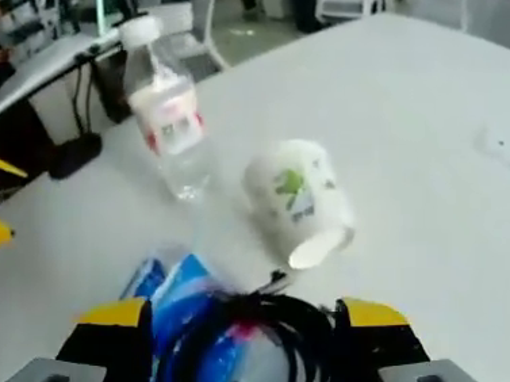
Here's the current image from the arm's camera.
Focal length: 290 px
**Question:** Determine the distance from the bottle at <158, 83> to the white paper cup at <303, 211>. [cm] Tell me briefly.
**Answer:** Straight-line distance, the bottle at <158, 83> to the white paper cup at <303, 211>: 14.4 cm.

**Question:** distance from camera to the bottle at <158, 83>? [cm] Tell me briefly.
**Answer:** Measured from the camera, the bottle at <158, 83> is 21.0 cm away.

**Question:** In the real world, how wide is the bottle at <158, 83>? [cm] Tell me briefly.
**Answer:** To fit around the bottle at <158, 83>, the fingers should spread 5.2 cm.

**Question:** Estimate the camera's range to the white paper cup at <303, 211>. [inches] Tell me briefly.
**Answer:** The distance from the camera to the white paper cup at <303, 211> is 7.1 in.

